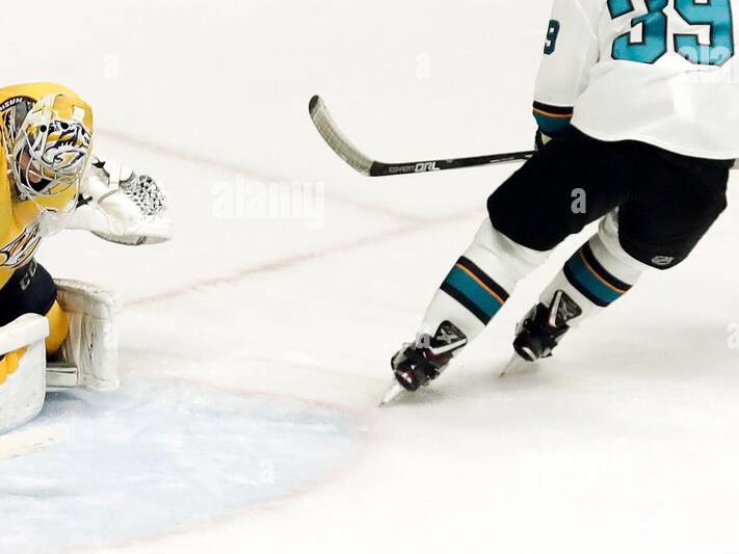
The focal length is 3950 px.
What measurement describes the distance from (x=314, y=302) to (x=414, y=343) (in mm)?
1281

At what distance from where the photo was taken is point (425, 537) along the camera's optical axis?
5956mm

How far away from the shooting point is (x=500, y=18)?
1247 cm

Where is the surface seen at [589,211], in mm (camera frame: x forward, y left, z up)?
(6812, -380, 113)

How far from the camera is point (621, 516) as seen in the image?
20.1 feet

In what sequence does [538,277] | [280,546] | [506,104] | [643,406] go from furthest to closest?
[506,104], [538,277], [643,406], [280,546]

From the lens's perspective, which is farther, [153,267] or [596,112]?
[153,267]

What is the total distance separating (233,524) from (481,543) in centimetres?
39

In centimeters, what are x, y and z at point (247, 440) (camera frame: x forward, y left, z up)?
(671, 21, -28)

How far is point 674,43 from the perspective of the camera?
22.2 ft

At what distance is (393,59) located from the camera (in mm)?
11814

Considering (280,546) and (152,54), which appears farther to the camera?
(152,54)

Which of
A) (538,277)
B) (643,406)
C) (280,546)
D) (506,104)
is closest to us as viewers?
(280,546)

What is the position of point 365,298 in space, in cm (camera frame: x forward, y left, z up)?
(835, 1, -5)

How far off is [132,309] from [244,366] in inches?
28.5

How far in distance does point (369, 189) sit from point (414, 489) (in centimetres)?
353

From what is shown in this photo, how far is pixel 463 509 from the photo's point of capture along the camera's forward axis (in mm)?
6168

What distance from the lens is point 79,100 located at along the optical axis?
653 centimetres

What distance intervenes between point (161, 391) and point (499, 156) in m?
0.84

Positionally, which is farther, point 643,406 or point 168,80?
point 168,80

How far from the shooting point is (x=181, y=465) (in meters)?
6.48

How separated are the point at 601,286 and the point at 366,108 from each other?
3897 millimetres

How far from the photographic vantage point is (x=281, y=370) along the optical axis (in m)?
7.46
